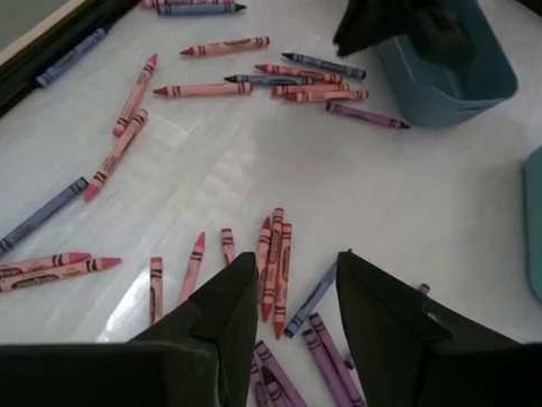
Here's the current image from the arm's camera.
> Work out whether the point at (149,76) or the point at (270,33) is the more distant one.
1) the point at (270,33)
2) the point at (149,76)
1)
> From where this photo was taken, how far away is the point at (34,257)?
1) 3.1 cm
2) 6.3 cm
3) 12.6 cm
4) 25.4 cm
4)
> Which one is farther, camera-wise: the point at (67,253) or the point at (430,93)?
1) the point at (67,253)
2) the point at (430,93)
2)
> Tell me which of the point at (167,33) and the point at (51,162) is more distant from the lens.
1) the point at (167,33)
2) the point at (51,162)
1)
